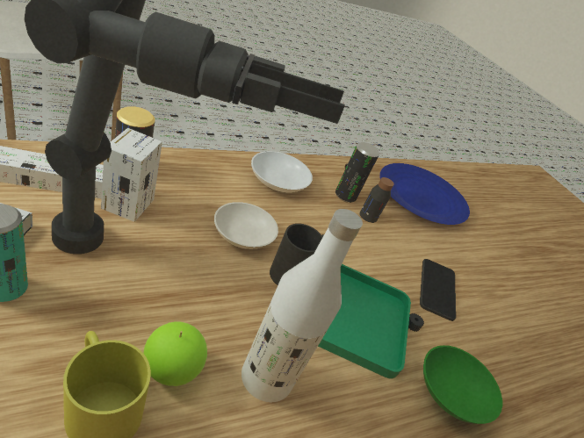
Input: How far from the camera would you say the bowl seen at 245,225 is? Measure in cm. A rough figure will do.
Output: 86 cm
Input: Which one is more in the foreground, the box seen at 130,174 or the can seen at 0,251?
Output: the can
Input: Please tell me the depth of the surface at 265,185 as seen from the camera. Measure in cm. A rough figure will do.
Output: 98 cm
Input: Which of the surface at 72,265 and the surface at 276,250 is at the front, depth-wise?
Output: the surface at 72,265
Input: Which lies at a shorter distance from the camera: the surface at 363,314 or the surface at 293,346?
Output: the surface at 293,346
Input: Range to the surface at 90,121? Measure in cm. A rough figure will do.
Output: 56 cm
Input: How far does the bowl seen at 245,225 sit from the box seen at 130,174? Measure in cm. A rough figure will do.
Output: 23 cm
